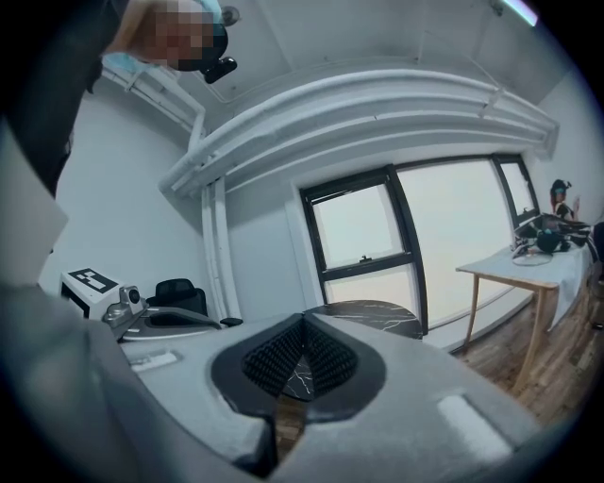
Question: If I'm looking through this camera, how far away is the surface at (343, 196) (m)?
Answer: The depth is 1.369 meters.

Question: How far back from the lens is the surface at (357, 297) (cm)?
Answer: 129.6 centimeters or so.

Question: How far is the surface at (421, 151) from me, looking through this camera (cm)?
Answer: 94.4 centimeters or so.

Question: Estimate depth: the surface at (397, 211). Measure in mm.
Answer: 1180 millimeters.

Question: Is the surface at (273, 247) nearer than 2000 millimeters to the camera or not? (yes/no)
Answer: Yes

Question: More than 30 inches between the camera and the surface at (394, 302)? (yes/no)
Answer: Yes

